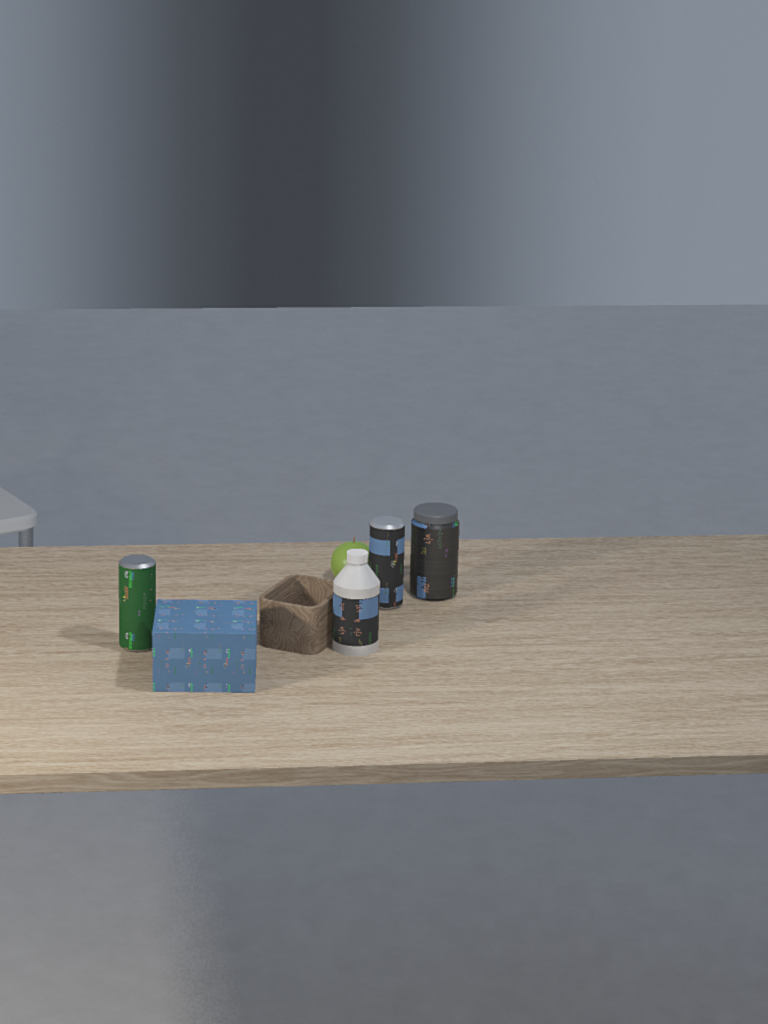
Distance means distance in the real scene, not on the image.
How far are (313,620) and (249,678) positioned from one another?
174 millimetres

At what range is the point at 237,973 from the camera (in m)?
4.490

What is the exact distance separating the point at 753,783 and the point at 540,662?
1.392 metres

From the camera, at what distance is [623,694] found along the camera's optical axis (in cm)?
386.9

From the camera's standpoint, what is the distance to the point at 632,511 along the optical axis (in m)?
6.764

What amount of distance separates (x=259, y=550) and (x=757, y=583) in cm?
78.6

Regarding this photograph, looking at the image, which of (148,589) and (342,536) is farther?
(342,536)

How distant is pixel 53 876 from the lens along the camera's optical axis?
4.806m

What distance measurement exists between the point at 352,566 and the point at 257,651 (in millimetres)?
187

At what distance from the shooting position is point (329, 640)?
13.174 ft

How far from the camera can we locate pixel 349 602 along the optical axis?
3.957 meters

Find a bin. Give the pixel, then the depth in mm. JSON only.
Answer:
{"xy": [297, 615], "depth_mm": 3968}

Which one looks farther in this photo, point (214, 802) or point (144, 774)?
point (214, 802)

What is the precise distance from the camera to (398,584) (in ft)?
13.623

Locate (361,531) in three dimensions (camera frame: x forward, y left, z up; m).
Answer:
(6.575, 0.053, -0.046)

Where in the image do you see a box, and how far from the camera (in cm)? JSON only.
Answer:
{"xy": [204, 646], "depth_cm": 381.7}

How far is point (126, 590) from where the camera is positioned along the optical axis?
3.943 m

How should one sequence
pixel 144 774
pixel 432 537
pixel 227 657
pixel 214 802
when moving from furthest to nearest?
1. pixel 214 802
2. pixel 432 537
3. pixel 227 657
4. pixel 144 774

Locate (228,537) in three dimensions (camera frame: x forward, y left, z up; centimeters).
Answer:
(651.1, 36.5, -6.0)
